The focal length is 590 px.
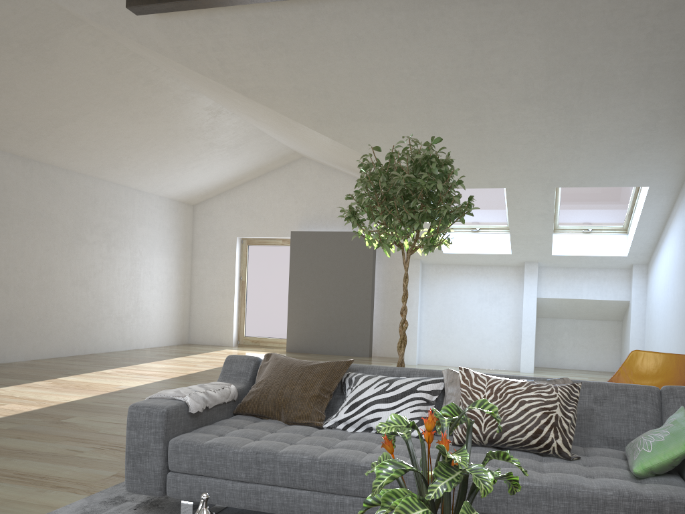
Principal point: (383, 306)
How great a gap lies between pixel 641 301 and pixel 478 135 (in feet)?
13.1

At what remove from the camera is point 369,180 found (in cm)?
339

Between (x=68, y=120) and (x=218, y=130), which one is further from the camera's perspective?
(x=218, y=130)

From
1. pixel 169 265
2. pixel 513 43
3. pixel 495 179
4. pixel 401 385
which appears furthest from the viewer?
pixel 169 265

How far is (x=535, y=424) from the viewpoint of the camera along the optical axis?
252cm

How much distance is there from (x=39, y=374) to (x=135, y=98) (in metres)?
3.59

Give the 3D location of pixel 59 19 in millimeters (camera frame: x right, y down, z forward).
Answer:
(-3150, -2788, 5766)

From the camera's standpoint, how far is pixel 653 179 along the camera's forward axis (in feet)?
22.3

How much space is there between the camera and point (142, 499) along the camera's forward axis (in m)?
2.94

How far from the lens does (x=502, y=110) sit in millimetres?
6048

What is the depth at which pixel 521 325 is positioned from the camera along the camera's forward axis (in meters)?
9.37

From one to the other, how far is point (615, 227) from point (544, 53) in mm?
4002

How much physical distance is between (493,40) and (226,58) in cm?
261

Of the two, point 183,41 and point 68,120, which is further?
point 68,120

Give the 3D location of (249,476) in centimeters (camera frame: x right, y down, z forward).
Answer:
(-56, 71, 246)

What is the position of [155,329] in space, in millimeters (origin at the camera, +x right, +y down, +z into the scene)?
(-4180, 427, 10881)

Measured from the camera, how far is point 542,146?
21.3ft

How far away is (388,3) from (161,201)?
23.7 feet

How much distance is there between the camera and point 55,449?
381 cm

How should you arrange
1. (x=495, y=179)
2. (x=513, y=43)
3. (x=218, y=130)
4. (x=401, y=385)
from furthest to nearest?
(x=218, y=130) → (x=495, y=179) → (x=513, y=43) → (x=401, y=385)

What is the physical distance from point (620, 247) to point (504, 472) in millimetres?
7196

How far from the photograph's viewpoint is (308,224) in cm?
1124

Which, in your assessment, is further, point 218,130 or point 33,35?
point 218,130
